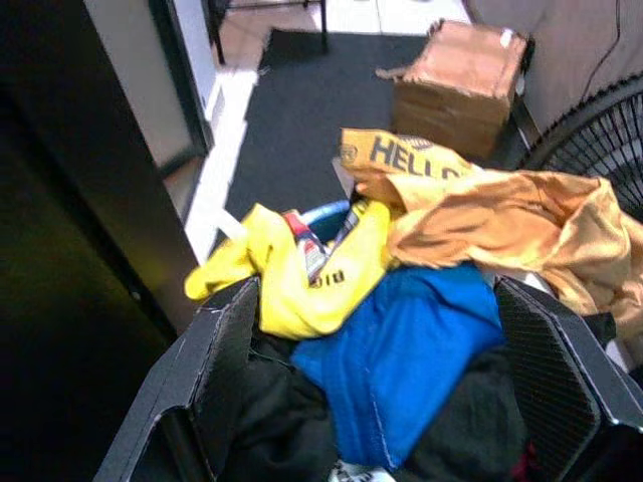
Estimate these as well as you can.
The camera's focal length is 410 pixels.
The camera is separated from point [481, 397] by 256 millimeters.
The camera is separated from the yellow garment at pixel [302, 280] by 309 millimeters.
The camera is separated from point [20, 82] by 195 millimeters.
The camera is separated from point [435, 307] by 294 millimeters.
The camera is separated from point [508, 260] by 306 millimeters.
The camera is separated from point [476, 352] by 275 millimeters.
